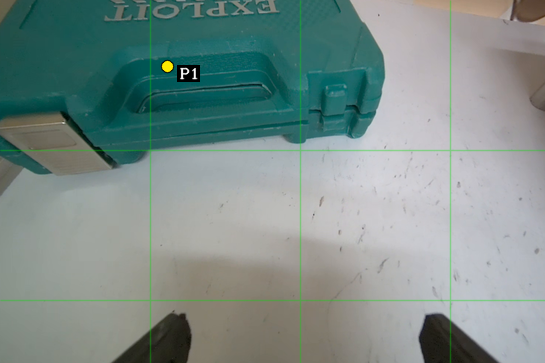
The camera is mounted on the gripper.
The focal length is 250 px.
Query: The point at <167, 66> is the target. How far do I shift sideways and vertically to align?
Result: 8.9 centimeters to the left; 8.1 centimeters up
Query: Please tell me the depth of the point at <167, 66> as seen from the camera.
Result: 15.9 centimeters
